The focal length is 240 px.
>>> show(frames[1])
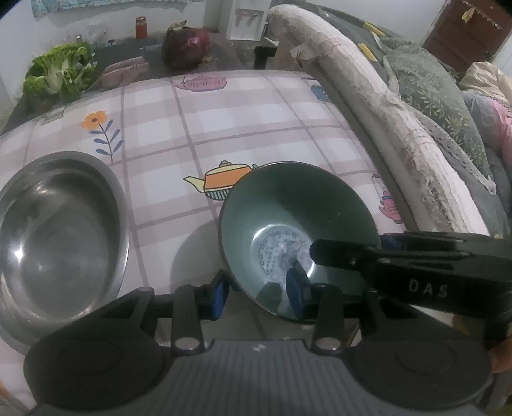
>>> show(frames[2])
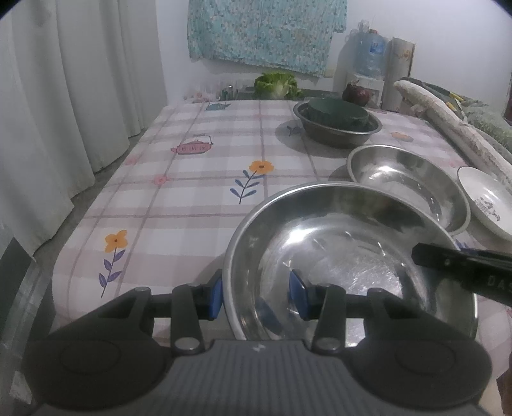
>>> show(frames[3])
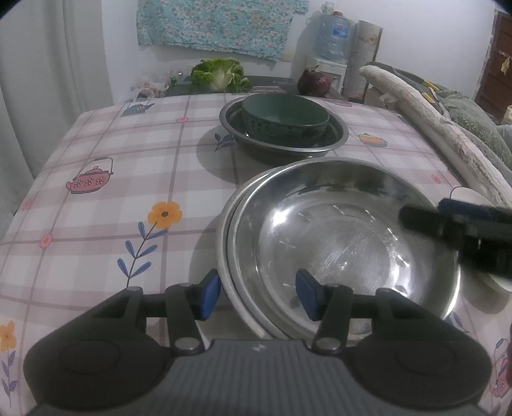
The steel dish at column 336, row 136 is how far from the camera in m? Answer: Roughly 0.275 m from the viewpoint.
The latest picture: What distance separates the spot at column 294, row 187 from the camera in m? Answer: 0.213 m from the camera.
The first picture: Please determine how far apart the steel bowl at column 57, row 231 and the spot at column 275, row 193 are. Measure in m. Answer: Close to 0.199 m.
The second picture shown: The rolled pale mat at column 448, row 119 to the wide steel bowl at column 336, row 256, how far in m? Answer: About 0.677 m apart.
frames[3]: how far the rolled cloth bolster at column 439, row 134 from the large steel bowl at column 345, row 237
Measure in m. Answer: About 0.477 m, straight-line.
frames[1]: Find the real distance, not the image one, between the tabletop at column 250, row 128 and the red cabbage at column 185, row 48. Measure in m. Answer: Roughly 0.238 m.
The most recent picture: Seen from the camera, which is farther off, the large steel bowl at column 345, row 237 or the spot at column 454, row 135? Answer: That would be the spot at column 454, row 135.
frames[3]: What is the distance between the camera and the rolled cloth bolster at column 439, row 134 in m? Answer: I'd estimate 0.426 m.
